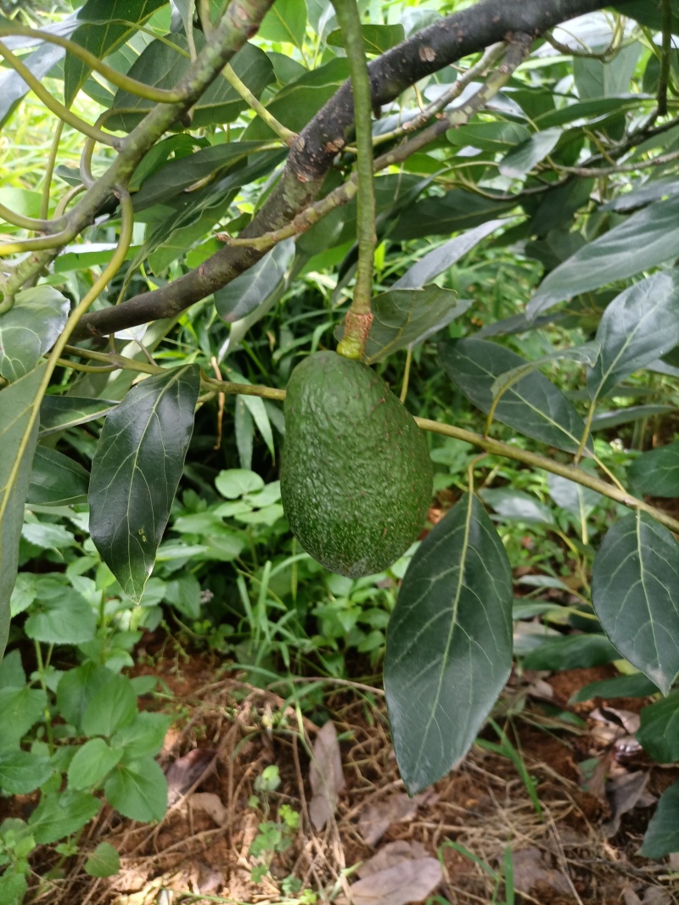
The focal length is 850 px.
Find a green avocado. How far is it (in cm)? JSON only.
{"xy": [351, 466], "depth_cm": 37.9}
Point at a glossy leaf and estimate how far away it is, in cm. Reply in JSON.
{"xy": [447, 645], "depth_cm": 44.2}
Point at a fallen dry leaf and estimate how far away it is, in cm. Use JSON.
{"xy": [325, 775], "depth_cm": 73.5}
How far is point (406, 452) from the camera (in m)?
0.390
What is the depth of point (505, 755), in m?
0.733
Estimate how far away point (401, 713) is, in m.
0.417
